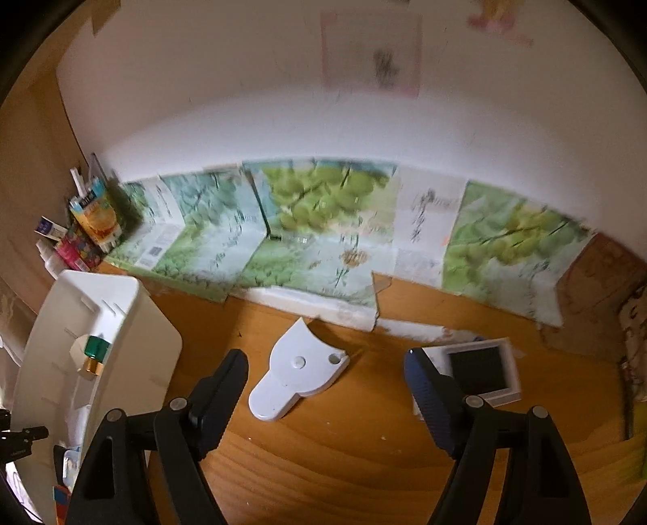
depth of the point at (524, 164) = 13.9 cm
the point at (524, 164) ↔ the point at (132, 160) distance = 49.2 cm
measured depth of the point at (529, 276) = 22.1 cm
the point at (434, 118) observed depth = 14.6 cm
